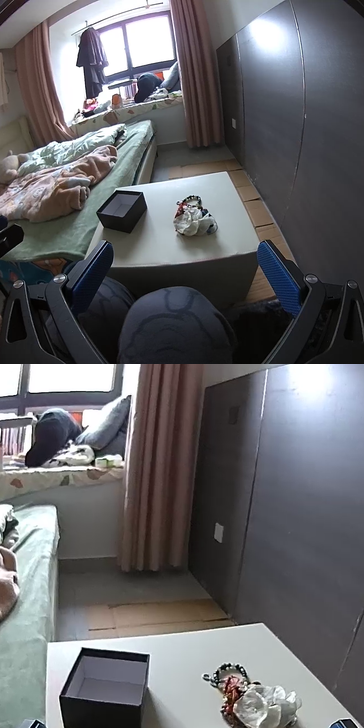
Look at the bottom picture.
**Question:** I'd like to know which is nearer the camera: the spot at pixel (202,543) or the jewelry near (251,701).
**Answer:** The jewelry near (251,701).

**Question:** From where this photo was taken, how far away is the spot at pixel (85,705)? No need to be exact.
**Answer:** Around 36cm.

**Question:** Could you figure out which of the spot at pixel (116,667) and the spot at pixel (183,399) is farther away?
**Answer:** The spot at pixel (183,399).

